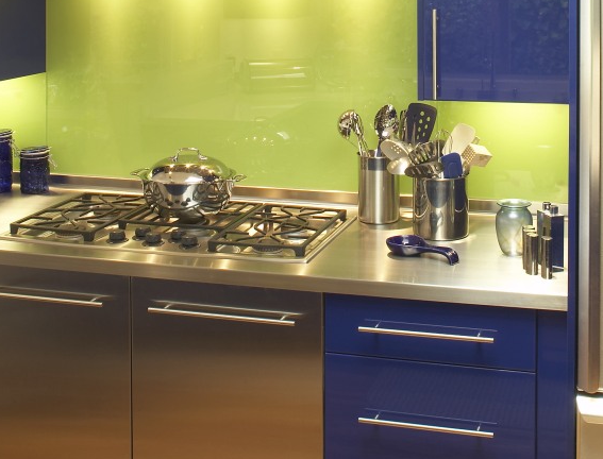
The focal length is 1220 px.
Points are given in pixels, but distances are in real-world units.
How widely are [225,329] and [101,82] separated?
116 centimetres

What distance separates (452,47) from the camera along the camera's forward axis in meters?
3.18

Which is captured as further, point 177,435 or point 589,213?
point 177,435

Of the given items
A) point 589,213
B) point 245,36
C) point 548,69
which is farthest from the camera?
point 245,36

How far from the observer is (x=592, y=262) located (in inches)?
103

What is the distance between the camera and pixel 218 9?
3.68m

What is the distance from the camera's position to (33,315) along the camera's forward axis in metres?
3.23

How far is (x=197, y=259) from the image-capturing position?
3.09 m

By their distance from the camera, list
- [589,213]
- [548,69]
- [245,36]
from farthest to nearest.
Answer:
[245,36]
[548,69]
[589,213]

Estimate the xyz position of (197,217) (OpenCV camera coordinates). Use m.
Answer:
(-0.29, -0.03, 3.42)

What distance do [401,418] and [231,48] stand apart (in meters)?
1.34

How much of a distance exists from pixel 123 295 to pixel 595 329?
3.94ft

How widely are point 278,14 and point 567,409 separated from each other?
1515 mm

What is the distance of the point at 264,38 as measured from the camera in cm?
365

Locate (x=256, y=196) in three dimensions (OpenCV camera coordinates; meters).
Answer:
(-0.13, -0.10, 3.74)

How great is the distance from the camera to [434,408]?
290 cm

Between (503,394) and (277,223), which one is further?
(277,223)

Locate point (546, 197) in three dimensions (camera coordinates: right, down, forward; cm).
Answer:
(70, -9, 343)

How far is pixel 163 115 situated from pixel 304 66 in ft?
1.60

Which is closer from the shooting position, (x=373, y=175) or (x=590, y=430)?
(x=590, y=430)

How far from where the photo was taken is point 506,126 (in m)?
3.43

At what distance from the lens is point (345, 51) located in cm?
356

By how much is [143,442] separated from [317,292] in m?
0.63
